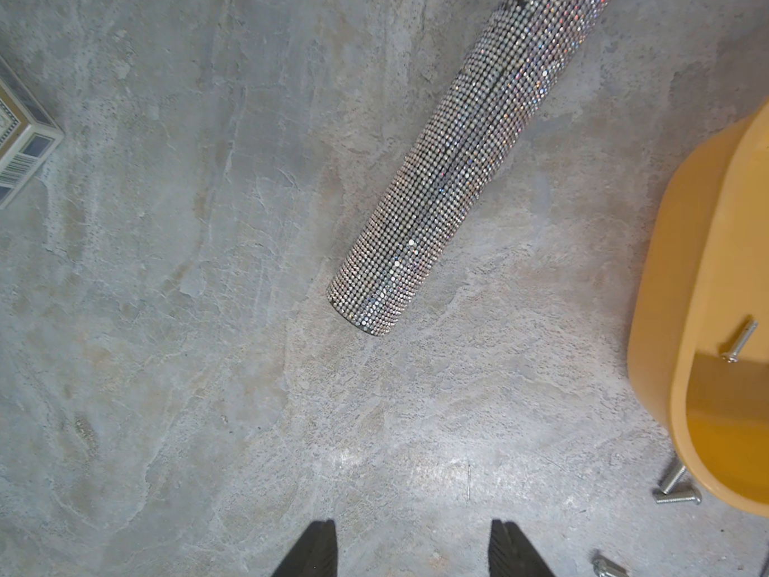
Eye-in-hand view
<question>Looking at the wrist feed, should the fingers be moved up or down to point at the glittery tube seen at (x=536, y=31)?</question>
<answer>Up, in the camera frame.</answer>
<question>How far do the fingertips need to slide left or right to match up with the glittery tube?</question>
<answer>About 1.9 in to the right.</answer>
<question>The glittery tube — how far ahead of the fingertips along the approach axis?</question>
<answer>I'd say 4.7 in.</answer>
